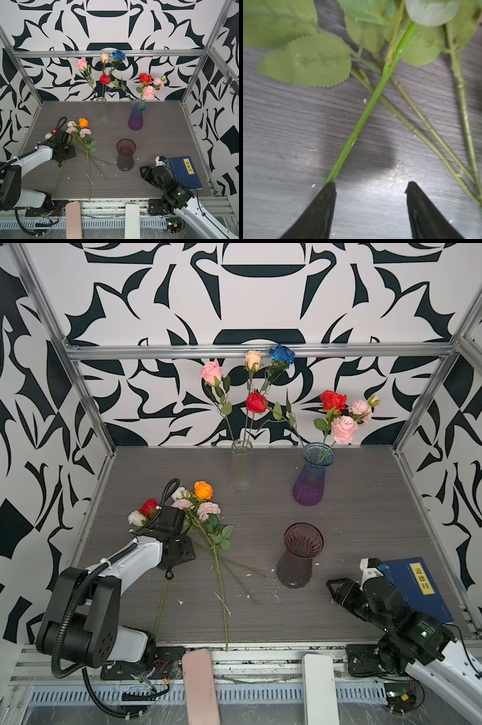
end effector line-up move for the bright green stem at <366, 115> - left: 0.001 m / up: 0.043 m
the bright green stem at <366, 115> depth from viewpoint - 0.098 m
